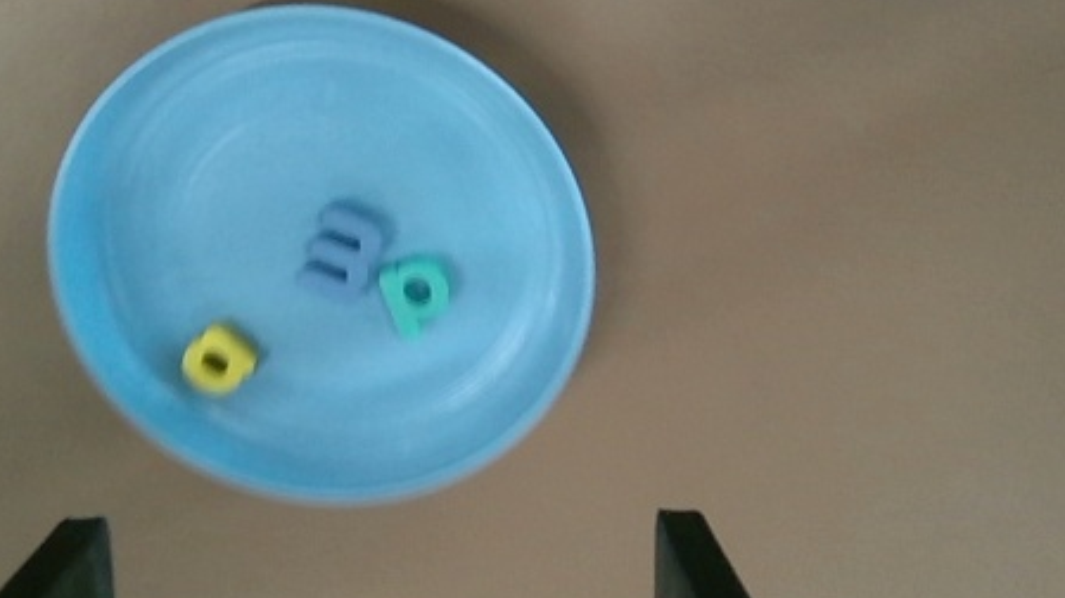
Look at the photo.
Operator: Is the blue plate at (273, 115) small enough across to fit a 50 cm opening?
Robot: yes
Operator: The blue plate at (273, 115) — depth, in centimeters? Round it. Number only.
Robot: 33
